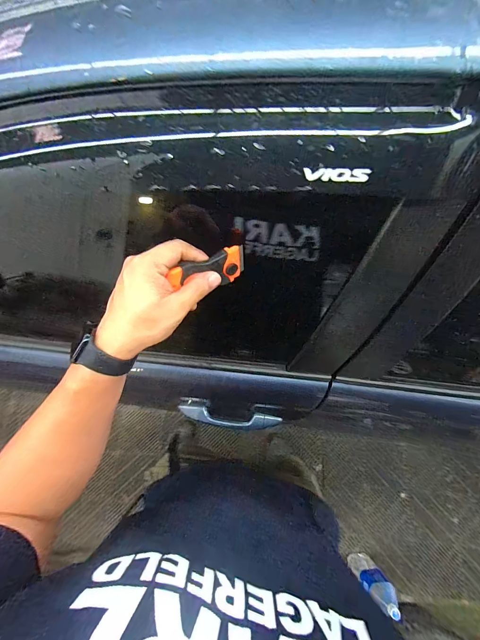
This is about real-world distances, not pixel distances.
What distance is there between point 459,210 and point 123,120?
329 millimetres

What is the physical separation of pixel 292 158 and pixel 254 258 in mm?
393

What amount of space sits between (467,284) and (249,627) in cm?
39.1

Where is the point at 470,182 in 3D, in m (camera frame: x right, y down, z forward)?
(0.211, -0.126, 0.256)

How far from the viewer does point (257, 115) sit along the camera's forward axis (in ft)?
0.786

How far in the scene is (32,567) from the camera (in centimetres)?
26.3

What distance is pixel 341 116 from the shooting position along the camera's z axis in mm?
233

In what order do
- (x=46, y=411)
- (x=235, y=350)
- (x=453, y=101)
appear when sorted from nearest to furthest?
(x=453, y=101) → (x=46, y=411) → (x=235, y=350)

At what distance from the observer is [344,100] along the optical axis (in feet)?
0.753

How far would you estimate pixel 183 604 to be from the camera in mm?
209

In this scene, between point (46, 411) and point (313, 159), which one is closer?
point (313, 159)

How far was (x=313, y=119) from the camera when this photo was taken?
237 millimetres

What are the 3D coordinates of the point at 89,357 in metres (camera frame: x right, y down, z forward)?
(-0.147, 0.037, 0.273)

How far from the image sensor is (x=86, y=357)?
0.894ft

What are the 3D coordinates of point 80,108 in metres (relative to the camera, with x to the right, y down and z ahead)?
(-0.147, -0.195, 0.257)

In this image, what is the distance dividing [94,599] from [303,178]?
372mm

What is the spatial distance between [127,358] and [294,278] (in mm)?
462

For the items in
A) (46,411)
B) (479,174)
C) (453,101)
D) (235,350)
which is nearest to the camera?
(453,101)

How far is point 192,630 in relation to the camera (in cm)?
19.3

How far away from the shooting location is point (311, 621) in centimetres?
22.9

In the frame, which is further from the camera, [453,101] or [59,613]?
[59,613]

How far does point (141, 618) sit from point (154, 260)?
0.904 feet
